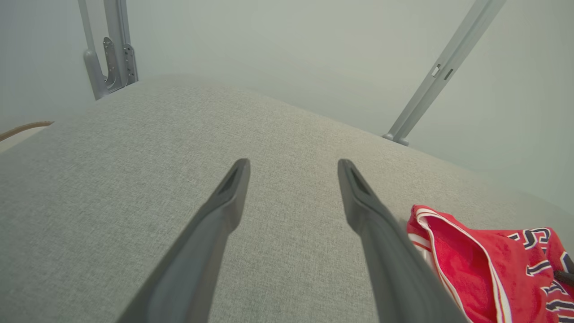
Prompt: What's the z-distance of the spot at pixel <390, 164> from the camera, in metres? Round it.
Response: approximately 0.36 metres

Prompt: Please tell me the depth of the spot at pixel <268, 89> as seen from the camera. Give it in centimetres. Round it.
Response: approximately 73 centimetres

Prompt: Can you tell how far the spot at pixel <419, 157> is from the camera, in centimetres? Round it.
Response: approximately 42 centimetres

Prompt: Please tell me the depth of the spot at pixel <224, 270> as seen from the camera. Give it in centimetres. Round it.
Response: approximately 18 centimetres

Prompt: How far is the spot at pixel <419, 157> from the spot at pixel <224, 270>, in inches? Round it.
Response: approximately 16 inches

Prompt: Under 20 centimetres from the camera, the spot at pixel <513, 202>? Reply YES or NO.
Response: NO

